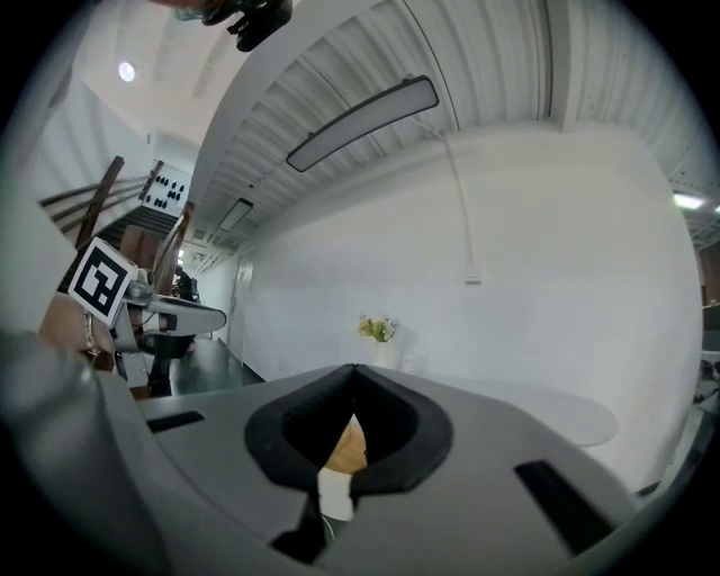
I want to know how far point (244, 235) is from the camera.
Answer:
Approximately 121.9 in
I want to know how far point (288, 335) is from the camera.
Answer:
Approximately 69.6 in
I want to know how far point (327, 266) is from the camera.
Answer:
Approximately 63.0 in
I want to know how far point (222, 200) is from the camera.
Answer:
Approximately 87.7 in
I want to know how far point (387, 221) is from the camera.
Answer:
Approximately 51.3 in
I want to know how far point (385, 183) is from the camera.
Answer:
Approximately 55.1 in
